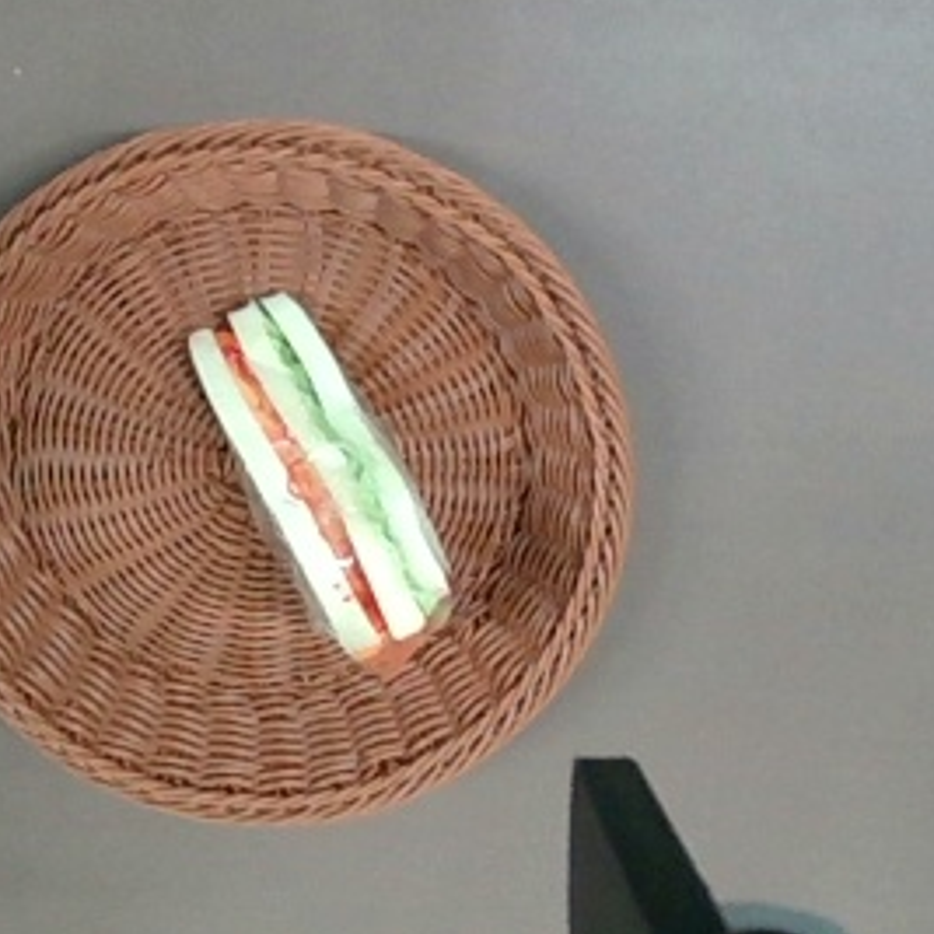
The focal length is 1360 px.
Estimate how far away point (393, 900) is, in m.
0.640
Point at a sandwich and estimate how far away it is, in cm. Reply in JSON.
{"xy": [320, 480], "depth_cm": 49.7}
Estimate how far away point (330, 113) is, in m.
0.562
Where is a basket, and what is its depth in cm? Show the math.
Pixel: (50, 487)
Edge pixels: (262, 124), (262, 820)
Apparent size = 820 − 124 = 696 px
True size ≈ 28.8 cm
Distance from the camera = focal length × true size ÷ apparent size = 1360 × 28.8 ÷ 696 = 56.3 cm
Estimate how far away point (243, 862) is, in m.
0.635
